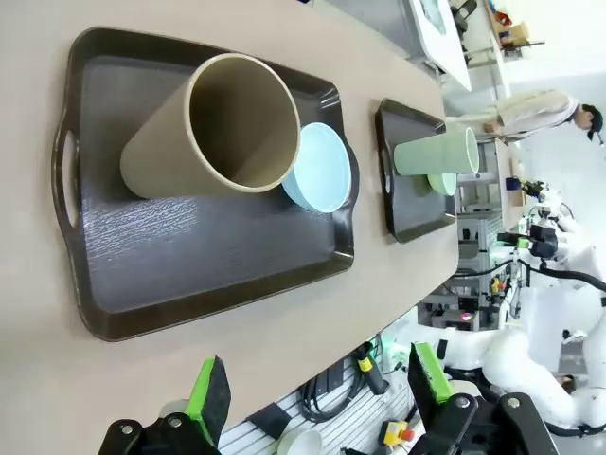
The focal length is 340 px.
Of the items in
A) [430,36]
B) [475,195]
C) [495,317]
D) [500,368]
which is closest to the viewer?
[500,368]

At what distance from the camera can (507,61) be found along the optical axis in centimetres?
350.2

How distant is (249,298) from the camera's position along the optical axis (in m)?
0.37

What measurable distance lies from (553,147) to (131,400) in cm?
495.2

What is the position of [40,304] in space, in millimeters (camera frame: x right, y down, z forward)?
(-224, 62, 229)

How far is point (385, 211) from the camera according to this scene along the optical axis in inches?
25.64

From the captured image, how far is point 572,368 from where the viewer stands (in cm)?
321.7

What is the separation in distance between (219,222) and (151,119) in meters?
0.18

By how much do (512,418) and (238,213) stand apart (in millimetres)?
352

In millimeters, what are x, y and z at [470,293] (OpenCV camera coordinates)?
(1216, 437, 2245)

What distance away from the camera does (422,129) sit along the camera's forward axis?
0.80 meters

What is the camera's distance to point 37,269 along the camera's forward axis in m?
0.23

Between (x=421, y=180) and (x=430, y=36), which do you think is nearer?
(x=421, y=180)

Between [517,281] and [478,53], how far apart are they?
290.0 cm

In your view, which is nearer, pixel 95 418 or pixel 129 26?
pixel 95 418

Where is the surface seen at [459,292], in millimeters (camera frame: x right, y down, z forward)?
(1157, 436, 2303)

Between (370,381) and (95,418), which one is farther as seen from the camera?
(370,381)

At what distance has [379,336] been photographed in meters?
0.90

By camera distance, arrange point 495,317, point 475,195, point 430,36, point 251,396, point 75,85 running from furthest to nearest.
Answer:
point 475,195, point 495,317, point 430,36, point 251,396, point 75,85

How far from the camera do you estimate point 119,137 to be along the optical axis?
11.23 inches

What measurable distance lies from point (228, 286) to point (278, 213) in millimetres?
117

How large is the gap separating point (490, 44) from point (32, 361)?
15.604ft

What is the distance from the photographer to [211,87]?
8.79 inches
